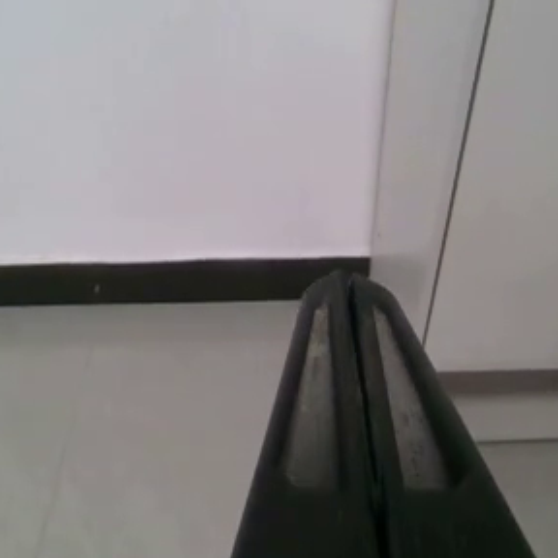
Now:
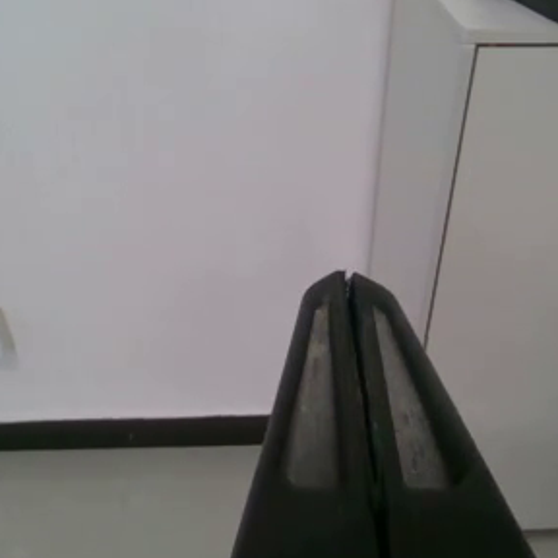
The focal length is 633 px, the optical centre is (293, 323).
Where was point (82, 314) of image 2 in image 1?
[23, 109]
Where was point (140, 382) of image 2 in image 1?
[102, 213]
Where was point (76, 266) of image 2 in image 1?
[10, 32]
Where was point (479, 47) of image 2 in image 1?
out of view
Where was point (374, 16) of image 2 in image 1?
out of view
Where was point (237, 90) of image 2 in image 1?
out of view
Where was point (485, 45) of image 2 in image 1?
out of view
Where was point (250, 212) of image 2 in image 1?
out of view
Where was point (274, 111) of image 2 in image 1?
out of view
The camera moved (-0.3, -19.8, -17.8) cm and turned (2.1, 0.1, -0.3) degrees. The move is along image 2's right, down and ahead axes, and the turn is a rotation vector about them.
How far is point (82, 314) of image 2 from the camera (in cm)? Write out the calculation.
Match in image 1: (23, 109)
Lens distortion: small
Corrected for the turn = (23, 109) rotated by (-2.1, -0.1, 0.3) degrees = (26, 133)
Disparity in y = 133 - 314 = -181 px
Pixels from centre = 133 - 323 = -190 px
Depth = (focal length · move down - pixels from centre · move ahead) / disparity = (633 · (-19.8) - (-190) · (-17.8)) / (-181) = (-12533.4 - 3382) / (-181) = -15915.4 / (-181) = 87.9 cm
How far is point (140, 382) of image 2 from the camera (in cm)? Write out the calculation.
Match in image 1: (102, 213)
Lens distortion: small
Corrected for the turn = (102, 213) rotated by (-2.1, -0.1, 0.3) degrees = (102, 236)
Disparity in y = 236 - 382 = -146 px
Pixels from centre = 236 - 323 = -87 px
Depth = (focal length · move down - pixels from centre · move ahead) / disparity = (633 · (-19.8) - (-87) · (-17.8)) / (-146) = (-12533.4 - 1548.6) / (-146) = -14082 / (-146) = 96.5 cm
